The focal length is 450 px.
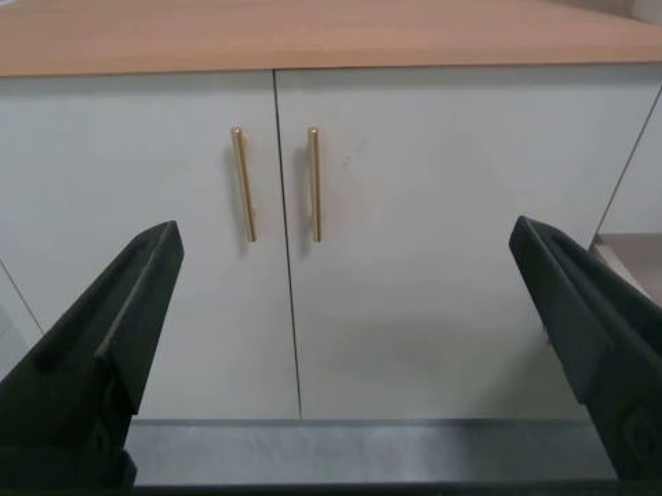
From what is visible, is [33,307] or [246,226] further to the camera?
[33,307]

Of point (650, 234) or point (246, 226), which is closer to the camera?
point (246, 226)

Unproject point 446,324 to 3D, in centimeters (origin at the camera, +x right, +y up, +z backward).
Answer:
(17.6, -11.9, -70.6)

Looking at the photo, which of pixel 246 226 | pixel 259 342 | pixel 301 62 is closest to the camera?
pixel 301 62

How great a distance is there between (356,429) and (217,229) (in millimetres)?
595

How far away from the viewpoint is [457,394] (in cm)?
82.6

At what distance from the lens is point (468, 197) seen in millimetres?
561

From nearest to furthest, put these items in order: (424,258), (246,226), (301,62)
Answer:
(301,62)
(246,226)
(424,258)

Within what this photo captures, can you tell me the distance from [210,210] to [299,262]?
0.14 metres

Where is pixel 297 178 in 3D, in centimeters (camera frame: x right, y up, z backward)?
(-4.2, 8.3, -53.9)

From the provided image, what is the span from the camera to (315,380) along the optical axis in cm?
79.4

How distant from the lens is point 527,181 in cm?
55.0

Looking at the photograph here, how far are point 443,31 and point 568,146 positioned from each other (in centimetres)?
19.3

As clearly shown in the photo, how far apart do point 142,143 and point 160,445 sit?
0.70m

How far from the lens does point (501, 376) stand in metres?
0.79

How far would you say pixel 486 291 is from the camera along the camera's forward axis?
663 mm

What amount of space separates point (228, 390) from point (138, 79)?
0.56m

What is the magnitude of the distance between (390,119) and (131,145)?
0.29 meters

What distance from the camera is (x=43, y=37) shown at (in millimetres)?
502

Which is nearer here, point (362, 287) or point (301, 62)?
point (301, 62)

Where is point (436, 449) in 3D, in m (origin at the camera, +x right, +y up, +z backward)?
(0.216, -0.418, -0.935)

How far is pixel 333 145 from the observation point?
51.3cm

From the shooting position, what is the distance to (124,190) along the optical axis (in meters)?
0.55
